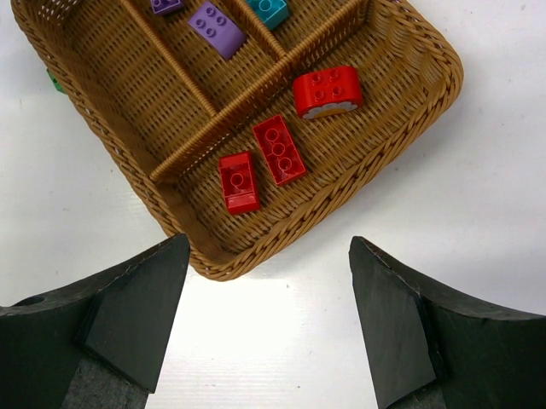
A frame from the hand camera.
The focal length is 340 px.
For the red lego seen at (330,91) to get to the purple brick seen at (209,21), it must be dragged across the image to the left.
To get to the spot where the purple brick seen at (209,21) is, the wicker tray seen at (169,106) should go, by the camera's axes, 5 centimetres to the right, 8 centimetres up and 3 centimetres back.
the on-screen vertical direction for getting the purple brick seen at (209,21) to the red lego seen at (330,91) is down
